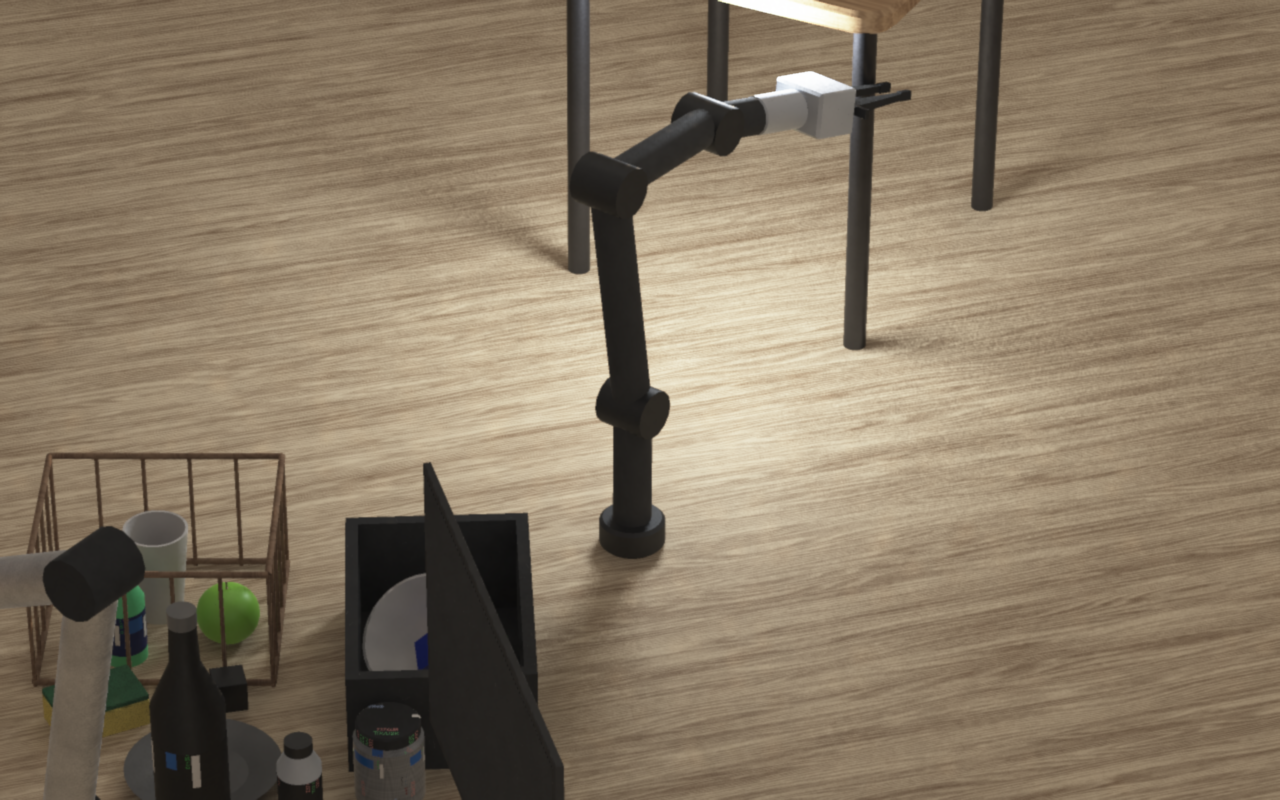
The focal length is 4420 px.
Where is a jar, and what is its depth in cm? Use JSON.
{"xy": [389, 753], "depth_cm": 454.3}
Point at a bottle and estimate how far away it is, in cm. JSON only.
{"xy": [299, 769], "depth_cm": 452.9}
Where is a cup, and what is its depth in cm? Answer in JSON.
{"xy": [160, 555], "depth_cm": 481.1}
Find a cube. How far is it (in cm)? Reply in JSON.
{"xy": [232, 686], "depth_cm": 471.8}
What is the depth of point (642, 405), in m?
4.88
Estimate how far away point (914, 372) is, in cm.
531.8
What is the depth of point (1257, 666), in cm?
481.4
